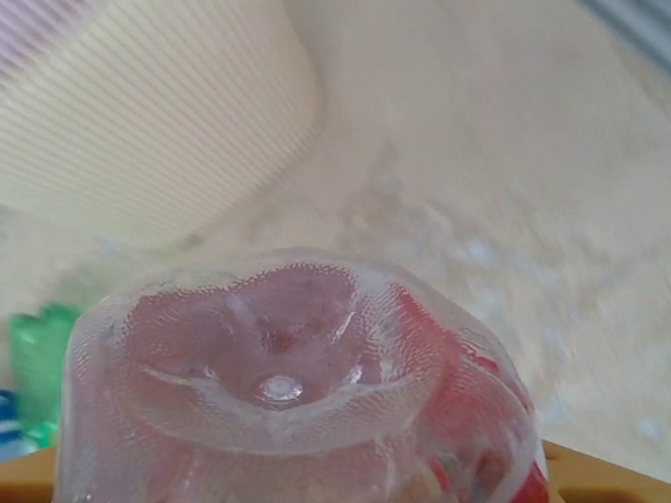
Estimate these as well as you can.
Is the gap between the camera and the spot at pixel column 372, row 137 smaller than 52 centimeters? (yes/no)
yes
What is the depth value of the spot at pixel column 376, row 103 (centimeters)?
38.9 centimeters
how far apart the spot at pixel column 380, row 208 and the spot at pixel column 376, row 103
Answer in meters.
0.080 meters
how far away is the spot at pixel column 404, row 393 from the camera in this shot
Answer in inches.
2.6 inches
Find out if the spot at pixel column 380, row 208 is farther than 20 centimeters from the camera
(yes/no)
yes
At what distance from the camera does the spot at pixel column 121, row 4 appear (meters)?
0.192 meters
